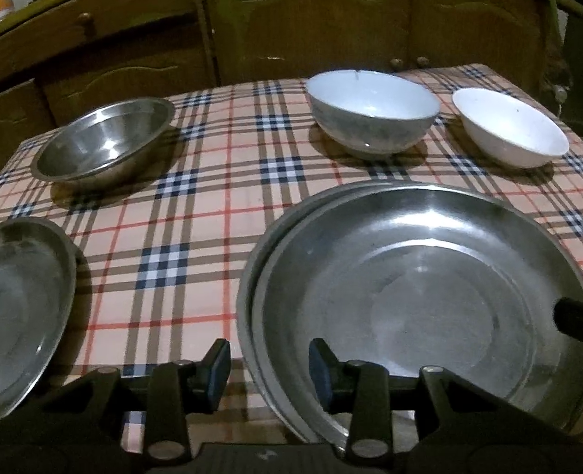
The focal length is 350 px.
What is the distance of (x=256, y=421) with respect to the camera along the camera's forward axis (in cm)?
17.1

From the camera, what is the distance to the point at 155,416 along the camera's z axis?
6.7cm

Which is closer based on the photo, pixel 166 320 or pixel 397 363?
pixel 397 363

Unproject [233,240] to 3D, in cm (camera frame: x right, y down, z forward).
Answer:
(-4.6, 0.2, 26.8)

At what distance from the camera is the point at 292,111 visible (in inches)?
16.38

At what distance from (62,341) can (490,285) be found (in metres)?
0.312

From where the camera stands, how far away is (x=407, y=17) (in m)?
0.555

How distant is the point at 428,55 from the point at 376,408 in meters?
0.736

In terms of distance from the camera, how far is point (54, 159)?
324mm

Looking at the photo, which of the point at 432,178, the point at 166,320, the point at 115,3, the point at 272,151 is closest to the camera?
the point at 166,320

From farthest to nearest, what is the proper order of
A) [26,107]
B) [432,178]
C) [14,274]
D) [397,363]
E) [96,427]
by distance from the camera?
1. [26,107]
2. [432,178]
3. [14,274]
4. [397,363]
5. [96,427]

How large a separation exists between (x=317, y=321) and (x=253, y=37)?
0.580 m

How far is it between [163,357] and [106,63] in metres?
0.636

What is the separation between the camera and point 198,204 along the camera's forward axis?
0.298m

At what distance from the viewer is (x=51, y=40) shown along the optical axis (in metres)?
0.474

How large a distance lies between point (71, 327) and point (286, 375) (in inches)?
6.77

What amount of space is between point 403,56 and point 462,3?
0.625 ft

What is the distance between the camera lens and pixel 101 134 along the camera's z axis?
36.6 centimetres

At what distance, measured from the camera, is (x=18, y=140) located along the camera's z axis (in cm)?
61.5

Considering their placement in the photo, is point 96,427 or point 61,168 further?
point 61,168

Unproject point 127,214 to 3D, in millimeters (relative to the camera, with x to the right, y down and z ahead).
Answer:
(-152, -24, 296)

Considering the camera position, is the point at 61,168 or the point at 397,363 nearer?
the point at 397,363

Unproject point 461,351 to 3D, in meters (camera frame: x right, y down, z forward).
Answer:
(0.105, 0.067, 0.183)
